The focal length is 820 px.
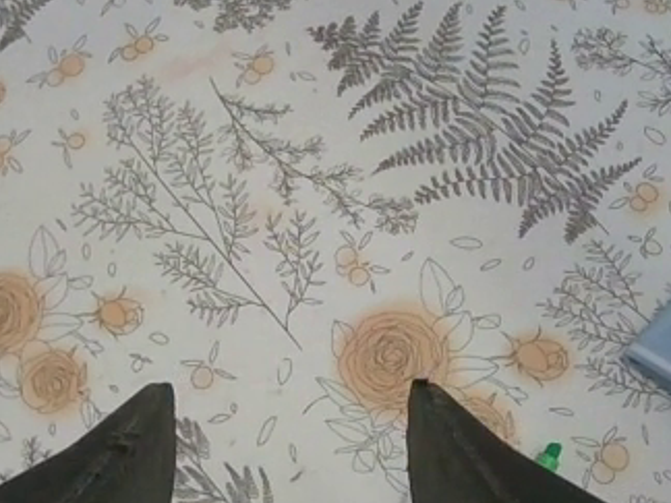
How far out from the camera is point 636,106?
1.158 feet

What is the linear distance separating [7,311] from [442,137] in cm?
20.2

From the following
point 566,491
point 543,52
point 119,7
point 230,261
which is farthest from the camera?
point 119,7

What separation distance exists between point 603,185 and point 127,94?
8.54 inches

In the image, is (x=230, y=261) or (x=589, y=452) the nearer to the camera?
(x=589, y=452)

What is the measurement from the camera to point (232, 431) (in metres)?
0.315

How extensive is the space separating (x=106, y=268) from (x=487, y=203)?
0.164 meters

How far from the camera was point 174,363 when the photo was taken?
12.92 inches

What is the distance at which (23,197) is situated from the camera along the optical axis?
366 millimetres

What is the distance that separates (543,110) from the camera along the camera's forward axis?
14.04 inches

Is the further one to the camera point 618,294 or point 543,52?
point 543,52

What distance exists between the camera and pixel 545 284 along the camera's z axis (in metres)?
0.326

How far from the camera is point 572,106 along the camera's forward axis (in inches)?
14.02

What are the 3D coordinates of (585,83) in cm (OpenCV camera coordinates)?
(10.7, -7.2, 36.0)

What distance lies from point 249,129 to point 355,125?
0.047m

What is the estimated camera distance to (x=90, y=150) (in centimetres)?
37.3

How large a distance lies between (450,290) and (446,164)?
0.057m

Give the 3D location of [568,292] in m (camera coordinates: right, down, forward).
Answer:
(0.091, 0.017, 0.324)

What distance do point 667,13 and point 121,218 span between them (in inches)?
10.13

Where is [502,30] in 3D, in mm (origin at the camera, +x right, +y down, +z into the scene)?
(74, -99, 375)

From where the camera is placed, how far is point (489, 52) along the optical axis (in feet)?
1.218

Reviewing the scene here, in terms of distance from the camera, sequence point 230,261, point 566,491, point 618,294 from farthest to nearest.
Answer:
1. point 230,261
2. point 618,294
3. point 566,491

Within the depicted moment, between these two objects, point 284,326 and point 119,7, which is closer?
point 284,326
